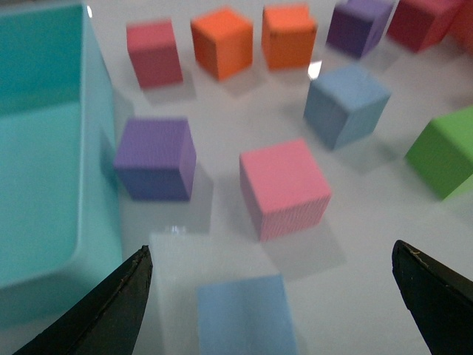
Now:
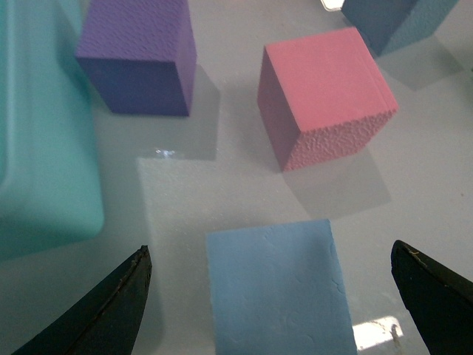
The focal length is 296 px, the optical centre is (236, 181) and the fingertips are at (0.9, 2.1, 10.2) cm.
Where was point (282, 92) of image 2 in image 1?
[251, 186]
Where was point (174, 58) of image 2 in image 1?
[178, 165]
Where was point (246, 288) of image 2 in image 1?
[223, 324]
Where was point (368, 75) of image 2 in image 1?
[310, 171]
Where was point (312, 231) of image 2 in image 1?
[271, 282]
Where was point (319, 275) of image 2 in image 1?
[275, 314]
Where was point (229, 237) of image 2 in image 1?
[212, 288]
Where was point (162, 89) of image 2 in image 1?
[170, 185]
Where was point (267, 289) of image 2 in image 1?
[237, 325]
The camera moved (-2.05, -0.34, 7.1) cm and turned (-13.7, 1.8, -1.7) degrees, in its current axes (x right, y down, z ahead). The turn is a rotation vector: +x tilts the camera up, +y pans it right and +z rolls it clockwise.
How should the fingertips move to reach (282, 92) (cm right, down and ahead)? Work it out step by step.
Same point in image 1: (251, 186)
Lens distortion: small
Corrected for the turn = (251, 186) rotated by (13.7, -1.8, 1.7) degrees = (243, 114)
Shift in x = 243 - 282 = -39 px
Pixels from centre = 243 - 236 = 7 px
Depth = (focal length * move right - pixels from centre * move ahead) / shift = (296 * (-2.05) - 7 * 7.1) / (-39) = (-606.8 - 49.7) / (-39) = -656.5 / (-39) = 16.8 cm
Right of the camera = (x - centre x) * depth / focal length = (282 - 236) * 16.8 / 296 = 2.6 cm
Down from the camera = (y - centre y) * depth / focal length = (92 - 181) * 16.8 / 296 = -5.1 cm
From the fingertips = (right, down, depth) - fingertips = (2.6, -5.1, 16.8) - (0.9, 2.1, 10.2) = (1.7, -7.2, 6.6) cm
Between the fingers? no
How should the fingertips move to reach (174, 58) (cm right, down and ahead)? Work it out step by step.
Same point in image 1: (178, 165)
Lens distortion: small
Corrected for the turn = (178, 165) rotated by (13.7, -1.8, 1.7) degrees = (167, 89)
Shift in y = 89 - 58 = 31 px
Pixels from centre = 89 - 181 = -92 px
Depth = (focal length * move down - pixels from centre * move ahead) / shift = (296 * (-0.34) - (-92) * 7.1) / 31 = (-100.64 - (-653.2)) / 31 = 552.56 / 31 = 17.8 cm
Right of the camera = (x - centre x) * depth / focal length = (174 - 236) * 17.8 / 296 = -3.7 cm
Down from the camera = (y - centre y) * depth / focal length = (58 - 181) * 17.8 / 296 = -7.4 cm
From the fingertips = (right, down, depth) - fingertips = (-3.7, -7.4, 17.8) - (0.9, 2.1, 10.2) = (-4.6, -9.5, 7.6) cm
Between the fingers? no
